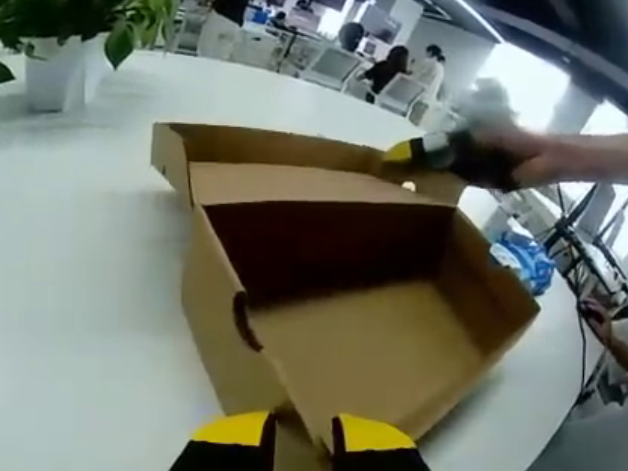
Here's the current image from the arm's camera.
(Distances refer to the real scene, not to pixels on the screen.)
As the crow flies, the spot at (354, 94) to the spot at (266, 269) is 304.7 centimetres.
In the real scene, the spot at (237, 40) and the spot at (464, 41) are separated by 411.4 centimetres, point to point.
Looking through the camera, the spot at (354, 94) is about 289.3 centimetres away.
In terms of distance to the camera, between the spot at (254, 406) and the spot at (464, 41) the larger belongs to the spot at (464, 41).
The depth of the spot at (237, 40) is 229.3 centimetres.
